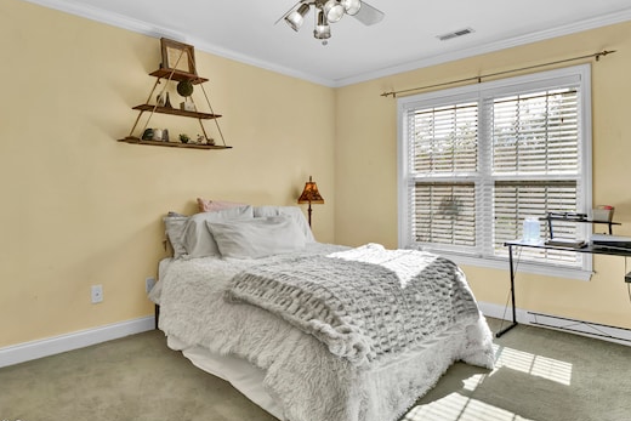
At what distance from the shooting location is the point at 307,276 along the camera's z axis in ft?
7.16

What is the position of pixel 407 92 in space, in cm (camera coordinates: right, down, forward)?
(96, -125, 417)

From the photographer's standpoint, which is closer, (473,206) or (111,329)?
(111,329)

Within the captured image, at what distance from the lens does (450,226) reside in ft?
13.0

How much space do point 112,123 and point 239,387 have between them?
6.99 feet

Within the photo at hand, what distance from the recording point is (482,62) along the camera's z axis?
3.66 meters

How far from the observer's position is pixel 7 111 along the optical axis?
2.48 metres

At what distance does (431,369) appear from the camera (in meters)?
2.36

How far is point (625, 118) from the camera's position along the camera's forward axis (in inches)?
118

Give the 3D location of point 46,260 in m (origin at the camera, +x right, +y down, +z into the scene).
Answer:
(-1.85, 0.34, 2.69)

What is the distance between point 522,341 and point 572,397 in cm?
82

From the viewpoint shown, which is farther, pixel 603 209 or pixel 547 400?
pixel 603 209

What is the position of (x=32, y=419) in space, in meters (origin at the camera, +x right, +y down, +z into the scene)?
(-1.42, 1.04, 1.99)

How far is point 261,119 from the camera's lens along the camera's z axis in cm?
403

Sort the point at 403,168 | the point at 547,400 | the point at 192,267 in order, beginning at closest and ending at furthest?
the point at 547,400, the point at 192,267, the point at 403,168

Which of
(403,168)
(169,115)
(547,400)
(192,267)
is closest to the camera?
(547,400)

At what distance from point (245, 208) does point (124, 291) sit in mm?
1181

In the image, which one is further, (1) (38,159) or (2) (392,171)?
(2) (392,171)

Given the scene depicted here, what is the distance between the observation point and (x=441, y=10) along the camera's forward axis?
9.51 ft

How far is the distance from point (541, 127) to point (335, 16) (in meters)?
2.23

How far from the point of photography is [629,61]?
2971mm

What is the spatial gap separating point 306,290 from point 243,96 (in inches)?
98.2

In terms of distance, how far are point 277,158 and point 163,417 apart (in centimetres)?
272
